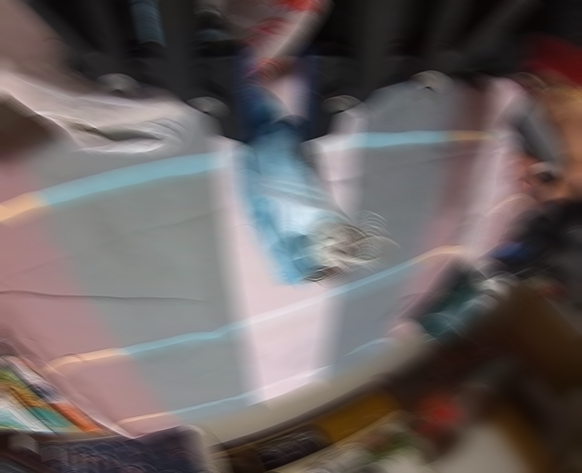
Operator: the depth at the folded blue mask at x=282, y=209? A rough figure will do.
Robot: 116 mm
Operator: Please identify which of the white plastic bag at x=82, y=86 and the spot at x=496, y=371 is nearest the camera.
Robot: The white plastic bag at x=82, y=86
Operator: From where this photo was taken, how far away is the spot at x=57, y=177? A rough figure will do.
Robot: 167 mm
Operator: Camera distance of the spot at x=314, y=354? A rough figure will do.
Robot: 457 mm
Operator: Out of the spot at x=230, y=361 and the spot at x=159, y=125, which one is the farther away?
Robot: The spot at x=230, y=361
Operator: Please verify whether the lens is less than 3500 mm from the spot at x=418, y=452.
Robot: Yes
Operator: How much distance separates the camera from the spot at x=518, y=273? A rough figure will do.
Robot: 254 mm
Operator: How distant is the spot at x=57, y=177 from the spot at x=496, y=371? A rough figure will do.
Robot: 3171 mm
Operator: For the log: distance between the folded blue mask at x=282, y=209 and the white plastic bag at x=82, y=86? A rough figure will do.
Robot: 174 mm
